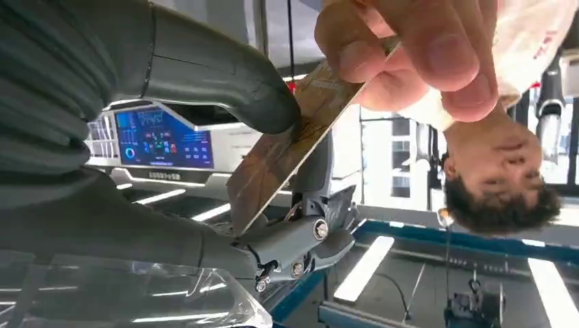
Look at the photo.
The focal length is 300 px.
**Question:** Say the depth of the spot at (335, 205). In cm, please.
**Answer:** 340.6 centimeters

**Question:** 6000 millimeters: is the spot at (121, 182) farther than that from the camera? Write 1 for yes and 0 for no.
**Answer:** 1

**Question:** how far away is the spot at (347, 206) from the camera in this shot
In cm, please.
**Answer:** 375.0 centimeters

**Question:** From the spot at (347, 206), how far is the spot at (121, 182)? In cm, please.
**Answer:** 644.8 centimeters

